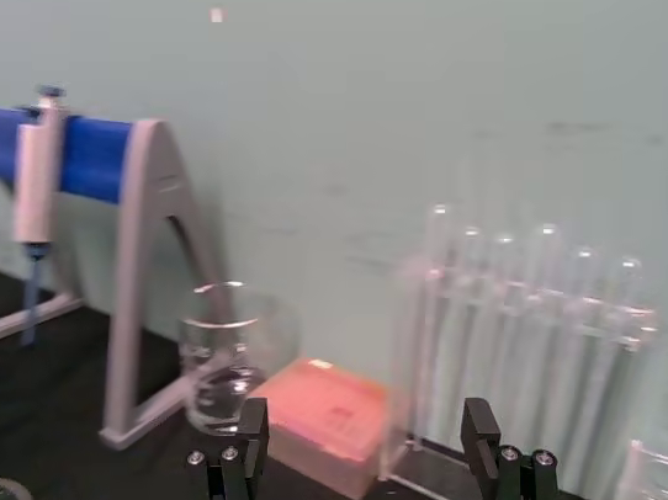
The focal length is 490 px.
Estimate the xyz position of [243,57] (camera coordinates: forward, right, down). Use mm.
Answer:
(433, -80, -171)

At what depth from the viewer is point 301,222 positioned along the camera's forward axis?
451 millimetres

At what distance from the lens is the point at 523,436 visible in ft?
1.271

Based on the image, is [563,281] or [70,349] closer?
[563,281]

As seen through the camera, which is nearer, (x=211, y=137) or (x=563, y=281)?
(x=563, y=281)

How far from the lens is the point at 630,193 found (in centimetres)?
30.6

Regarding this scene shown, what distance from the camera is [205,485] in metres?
0.128

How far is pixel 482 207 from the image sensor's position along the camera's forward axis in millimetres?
358

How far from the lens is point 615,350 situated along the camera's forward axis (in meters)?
0.326

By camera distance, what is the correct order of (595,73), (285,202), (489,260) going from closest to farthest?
(595,73), (489,260), (285,202)

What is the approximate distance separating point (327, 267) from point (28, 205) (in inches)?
10.48

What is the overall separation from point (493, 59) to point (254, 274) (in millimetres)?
299

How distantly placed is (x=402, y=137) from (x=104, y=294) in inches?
18.87

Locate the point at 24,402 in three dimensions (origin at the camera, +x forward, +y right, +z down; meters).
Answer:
(0.473, -0.302, 0.149)

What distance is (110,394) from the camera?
1.368 feet

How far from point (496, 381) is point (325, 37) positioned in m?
0.307

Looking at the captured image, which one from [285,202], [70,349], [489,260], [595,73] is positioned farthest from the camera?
[70,349]

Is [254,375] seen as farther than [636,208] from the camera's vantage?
Yes

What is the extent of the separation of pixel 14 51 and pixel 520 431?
70.8 centimetres

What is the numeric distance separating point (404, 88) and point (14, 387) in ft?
1.574

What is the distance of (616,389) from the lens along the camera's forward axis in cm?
33.5

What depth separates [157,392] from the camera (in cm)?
49.7

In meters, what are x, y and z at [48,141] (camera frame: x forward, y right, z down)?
(0.422, -0.246, -0.094)
